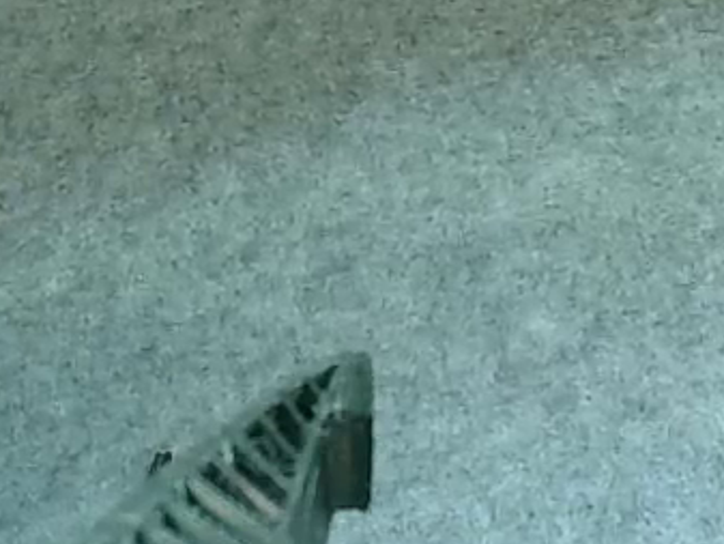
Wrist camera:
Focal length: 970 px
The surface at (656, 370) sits 31.1 centimeters from the camera.
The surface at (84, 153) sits 34.9 centimeters from the camera.
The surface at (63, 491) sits 30.8 centimeters from the camera.
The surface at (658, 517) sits 29.6 centimeters from the camera.
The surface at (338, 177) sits 34.1 centimeters from the camera.
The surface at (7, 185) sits 34.6 centimeters from the camera.
